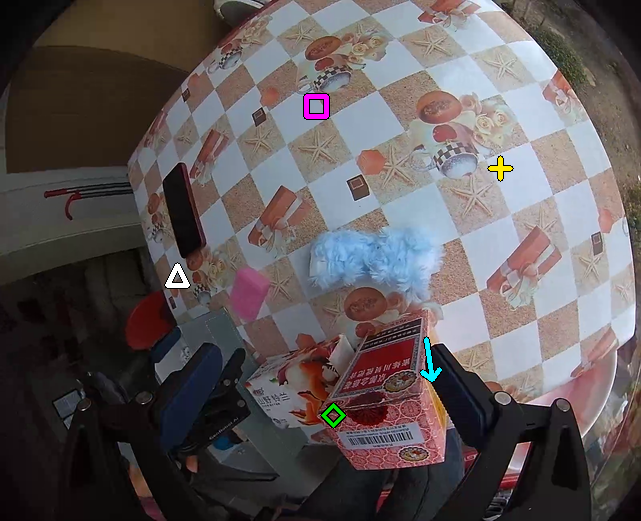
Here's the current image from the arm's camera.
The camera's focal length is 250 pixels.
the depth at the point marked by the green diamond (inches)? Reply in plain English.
In camera coordinates, the point marked by the green diamond has a depth of 6.1 inches.
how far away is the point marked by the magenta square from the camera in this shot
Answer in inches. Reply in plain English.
Relative to the camera, the point marked by the magenta square sits at a depth of 10.0 inches.
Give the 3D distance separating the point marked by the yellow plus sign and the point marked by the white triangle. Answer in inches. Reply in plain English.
The distance of the point marked by the yellow plus sign from the point marked by the white triangle is about 21.0 inches.
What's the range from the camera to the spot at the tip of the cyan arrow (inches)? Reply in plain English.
From the lens, the spot at the tip of the cyan arrow is about 4.0 inches away.
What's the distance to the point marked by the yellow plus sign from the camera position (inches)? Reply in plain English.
The point marked by the yellow plus sign has a depth from the camera of 7.6 inches.
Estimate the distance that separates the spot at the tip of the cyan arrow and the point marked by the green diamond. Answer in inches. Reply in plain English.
The spot at the tip of the cyan arrow and the point marked by the green diamond sit about 3.4 inches from each other.
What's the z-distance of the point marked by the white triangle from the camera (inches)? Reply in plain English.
Measured from the camera, the point marked by the white triangle is 16.6 inches away.
